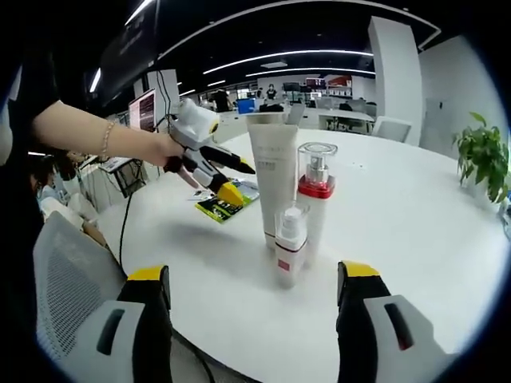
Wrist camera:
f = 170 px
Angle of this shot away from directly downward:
60 degrees
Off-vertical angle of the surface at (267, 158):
5 degrees
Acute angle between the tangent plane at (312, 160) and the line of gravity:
3 degrees
